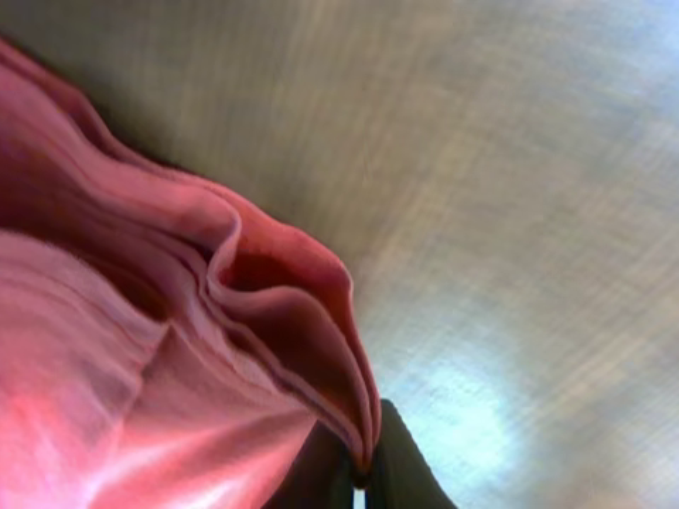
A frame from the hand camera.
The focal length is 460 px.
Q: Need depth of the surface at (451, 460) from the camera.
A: Depth: 5.4 in.
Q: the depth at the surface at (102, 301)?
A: Around 4.3 in.
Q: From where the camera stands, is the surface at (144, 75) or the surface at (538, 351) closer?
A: It looks like the surface at (144, 75) is nearer.
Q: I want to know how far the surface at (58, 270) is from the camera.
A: Close to 4.3 in.
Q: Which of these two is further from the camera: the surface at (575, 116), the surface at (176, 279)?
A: The surface at (176, 279) is further away.
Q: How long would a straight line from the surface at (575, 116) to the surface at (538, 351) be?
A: About 2.2 in, straight-line.
